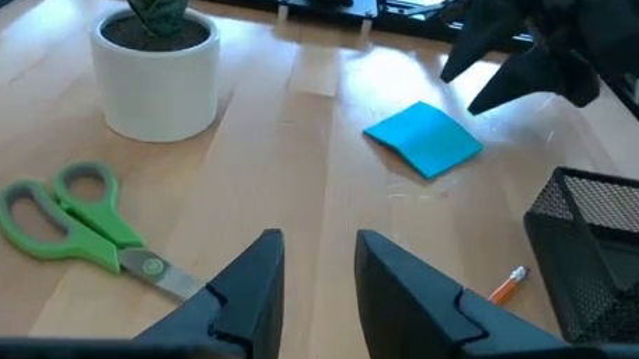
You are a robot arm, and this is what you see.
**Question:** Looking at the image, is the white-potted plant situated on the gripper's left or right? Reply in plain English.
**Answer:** Should be left.

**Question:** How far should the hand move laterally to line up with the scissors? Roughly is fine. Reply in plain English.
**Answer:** Something like 11 cm left.

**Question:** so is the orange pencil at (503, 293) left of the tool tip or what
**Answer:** no

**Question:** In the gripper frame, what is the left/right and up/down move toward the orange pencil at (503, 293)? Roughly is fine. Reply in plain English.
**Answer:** Shift 13 cm right and 11 cm down.

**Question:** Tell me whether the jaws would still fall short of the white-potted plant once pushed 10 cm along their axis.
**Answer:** yes

